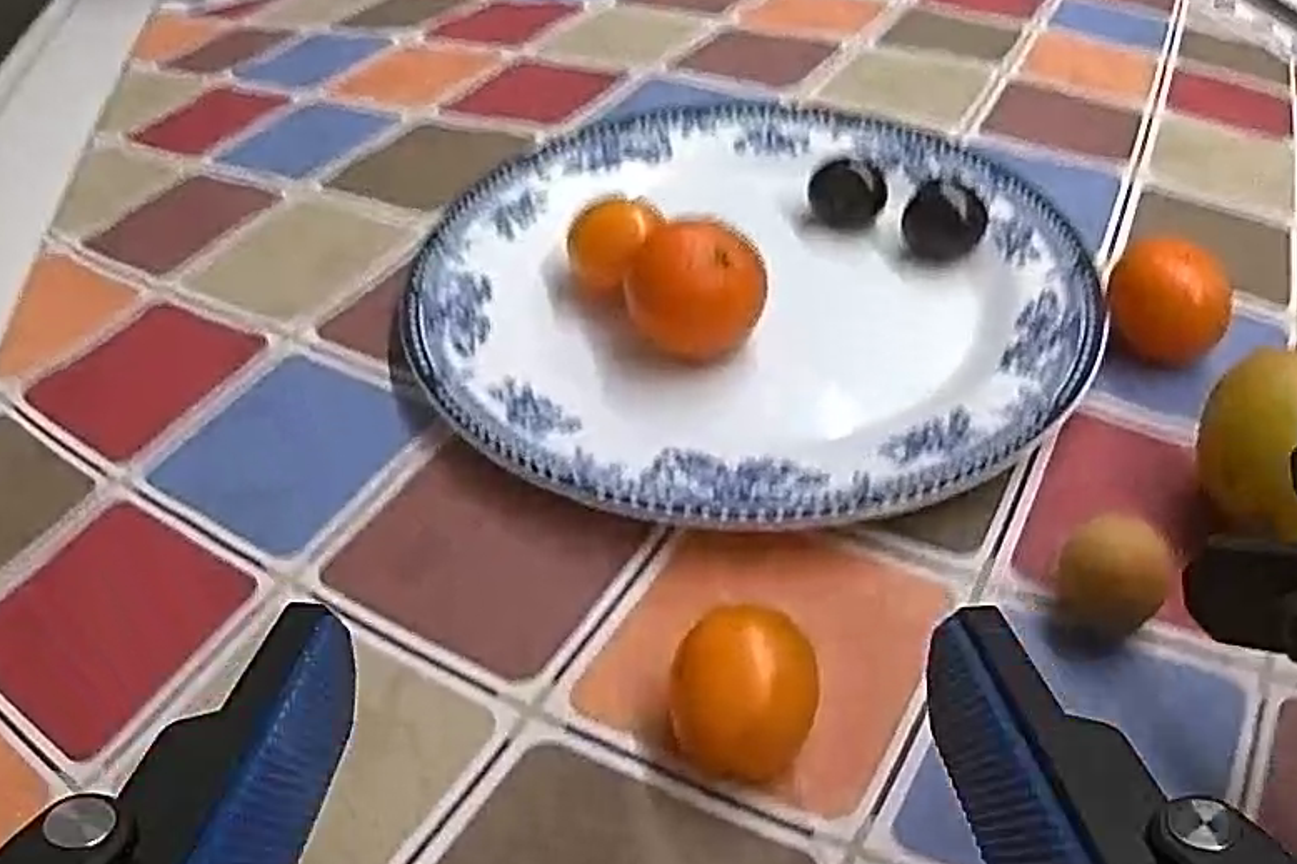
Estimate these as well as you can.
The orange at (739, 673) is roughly 3 cm across.
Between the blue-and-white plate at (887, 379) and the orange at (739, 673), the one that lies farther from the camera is the blue-and-white plate.
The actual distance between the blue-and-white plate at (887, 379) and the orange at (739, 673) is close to 12 cm.
